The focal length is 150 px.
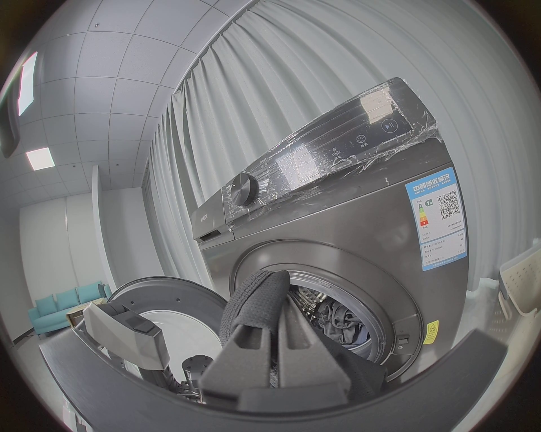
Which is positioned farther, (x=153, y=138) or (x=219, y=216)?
(x=153, y=138)

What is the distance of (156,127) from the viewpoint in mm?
1701

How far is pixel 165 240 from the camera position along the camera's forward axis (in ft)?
6.913

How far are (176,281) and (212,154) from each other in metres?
1.124

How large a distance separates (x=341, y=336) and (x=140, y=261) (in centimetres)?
395.1

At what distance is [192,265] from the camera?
5.692ft

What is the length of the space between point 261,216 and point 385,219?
7.78 inches

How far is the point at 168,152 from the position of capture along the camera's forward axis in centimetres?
150.1

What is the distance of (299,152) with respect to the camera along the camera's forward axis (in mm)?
206

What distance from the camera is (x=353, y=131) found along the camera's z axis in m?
0.154

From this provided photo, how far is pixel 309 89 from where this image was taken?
0.644m

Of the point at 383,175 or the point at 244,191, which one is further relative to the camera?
the point at 244,191

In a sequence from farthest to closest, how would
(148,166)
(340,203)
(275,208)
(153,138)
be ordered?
(148,166) → (153,138) → (275,208) → (340,203)

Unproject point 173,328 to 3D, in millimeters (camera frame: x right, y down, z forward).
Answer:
(-258, 300, 278)

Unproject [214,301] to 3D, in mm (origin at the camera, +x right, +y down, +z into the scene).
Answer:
(-154, 233, 348)

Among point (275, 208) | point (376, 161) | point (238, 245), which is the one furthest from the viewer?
point (238, 245)

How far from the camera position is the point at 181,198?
150.7 cm

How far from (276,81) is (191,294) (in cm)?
120.5

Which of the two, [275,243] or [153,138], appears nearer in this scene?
[275,243]

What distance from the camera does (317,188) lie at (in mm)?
194

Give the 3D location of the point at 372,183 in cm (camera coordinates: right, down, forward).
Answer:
(12.5, -4.0, 15.4)

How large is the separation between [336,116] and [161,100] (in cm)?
238.5

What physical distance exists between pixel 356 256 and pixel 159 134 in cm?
268.9
